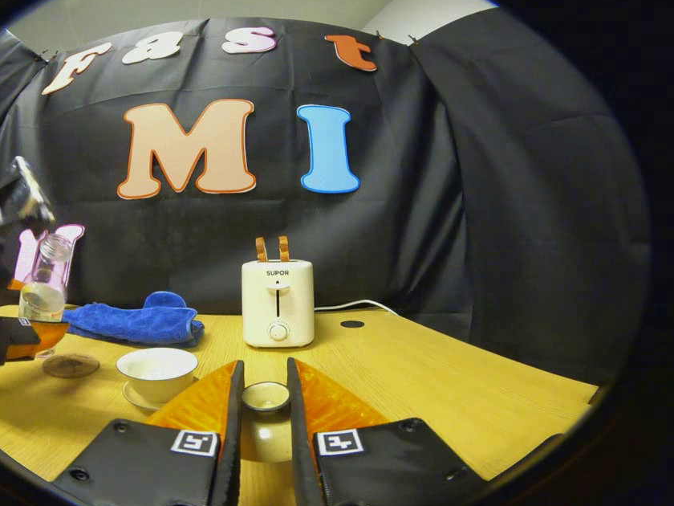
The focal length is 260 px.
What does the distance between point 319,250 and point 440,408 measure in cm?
57.2

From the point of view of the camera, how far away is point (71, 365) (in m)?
0.187

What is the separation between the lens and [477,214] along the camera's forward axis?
2.442 ft

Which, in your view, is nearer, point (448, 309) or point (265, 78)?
point (265, 78)

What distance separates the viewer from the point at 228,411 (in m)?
0.081

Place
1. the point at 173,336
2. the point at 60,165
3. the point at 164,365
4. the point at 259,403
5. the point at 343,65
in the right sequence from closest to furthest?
1. the point at 259,403
2. the point at 164,365
3. the point at 173,336
4. the point at 60,165
5. the point at 343,65

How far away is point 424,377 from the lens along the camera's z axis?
0.316 m

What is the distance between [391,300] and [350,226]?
0.985ft

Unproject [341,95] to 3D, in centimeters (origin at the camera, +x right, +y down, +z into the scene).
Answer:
(5.4, -60.0, 73.5)

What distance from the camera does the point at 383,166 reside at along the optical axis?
77.8cm

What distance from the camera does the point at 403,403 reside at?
251 mm

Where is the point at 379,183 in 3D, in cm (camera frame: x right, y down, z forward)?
(13.9, -24.0, 77.3)

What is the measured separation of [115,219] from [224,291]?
40.9 centimetres

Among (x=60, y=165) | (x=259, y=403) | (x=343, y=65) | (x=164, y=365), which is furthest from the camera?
(x=343, y=65)

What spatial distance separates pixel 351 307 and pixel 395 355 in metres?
0.381

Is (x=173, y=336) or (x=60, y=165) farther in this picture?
(x=60, y=165)

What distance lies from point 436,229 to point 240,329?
0.689m

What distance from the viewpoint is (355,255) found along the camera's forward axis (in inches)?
29.92

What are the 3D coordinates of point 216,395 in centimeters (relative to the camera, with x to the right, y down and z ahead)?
(-5.1, 7.7, 9.4)

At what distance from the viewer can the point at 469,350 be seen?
39.9 centimetres

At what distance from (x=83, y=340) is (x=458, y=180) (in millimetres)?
1153

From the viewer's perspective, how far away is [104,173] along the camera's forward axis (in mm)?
493

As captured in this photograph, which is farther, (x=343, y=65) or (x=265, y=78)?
(x=343, y=65)
